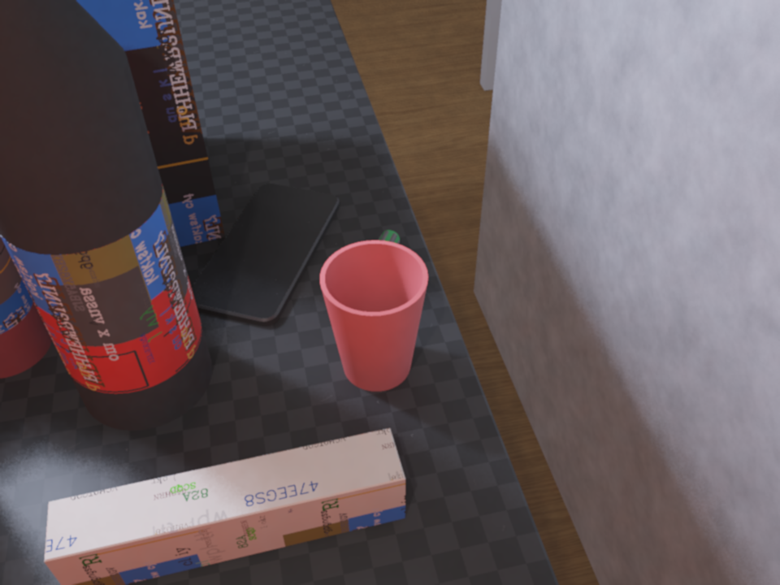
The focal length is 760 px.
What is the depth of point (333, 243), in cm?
62.0
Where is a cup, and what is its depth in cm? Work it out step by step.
Location: (374, 288)
Edge pixels: (352, 383), (381, 240)
Apparent size = √((381 - 352)² + (383 - 240)²) = 146 px
Real size ≈ 9.9 cm
Distance from the camera = focal length × real size / apparent size = 760 × 9.9 / 146 = 51.5 cm
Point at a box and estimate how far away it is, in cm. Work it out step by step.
Location: (225, 511)
Edge pixels: (45, 552), (403, 474)
Apparent size = √((403 - 45)² + (552 - 474)²) = 366 px
Real size ≈ 18.9 cm
Distance from the camera = focal length × real size / apparent size = 760 × 18.9 / 366 = 39.2 cm
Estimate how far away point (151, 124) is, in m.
0.537
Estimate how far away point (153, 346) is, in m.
0.449
